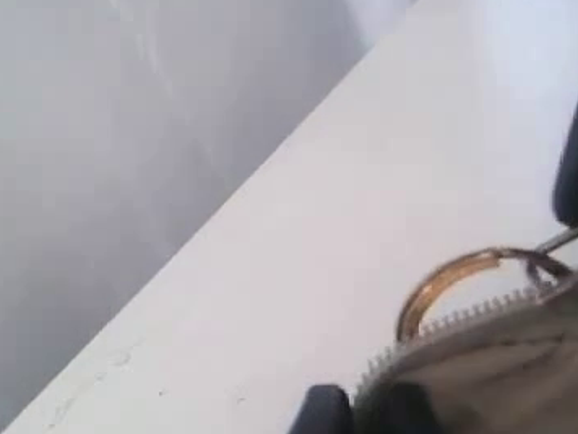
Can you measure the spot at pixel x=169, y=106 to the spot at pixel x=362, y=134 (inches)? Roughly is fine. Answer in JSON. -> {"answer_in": 6}
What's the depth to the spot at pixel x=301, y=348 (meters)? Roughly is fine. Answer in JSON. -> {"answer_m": 0.47}
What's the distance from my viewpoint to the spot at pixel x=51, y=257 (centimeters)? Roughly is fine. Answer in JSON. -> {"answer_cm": 54}
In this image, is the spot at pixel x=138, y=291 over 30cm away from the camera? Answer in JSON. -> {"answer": true}
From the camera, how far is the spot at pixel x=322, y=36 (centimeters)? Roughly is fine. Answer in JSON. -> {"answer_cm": 67}
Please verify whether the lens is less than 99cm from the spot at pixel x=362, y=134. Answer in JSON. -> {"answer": true}
